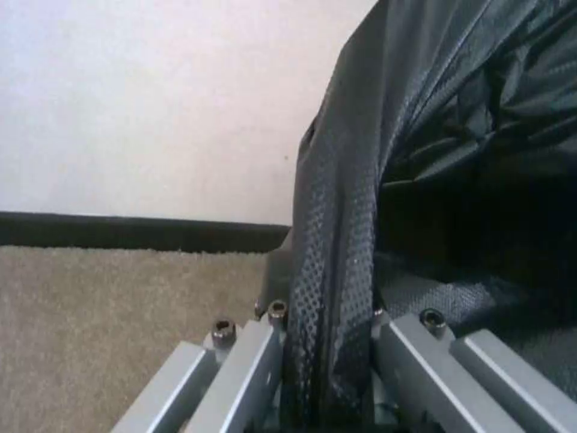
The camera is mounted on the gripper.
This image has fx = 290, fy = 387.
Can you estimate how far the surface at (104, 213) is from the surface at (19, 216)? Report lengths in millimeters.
117 mm.
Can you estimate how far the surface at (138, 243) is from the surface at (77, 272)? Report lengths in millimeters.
92 mm.
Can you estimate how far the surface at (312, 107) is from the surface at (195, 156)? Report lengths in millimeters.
179 mm.
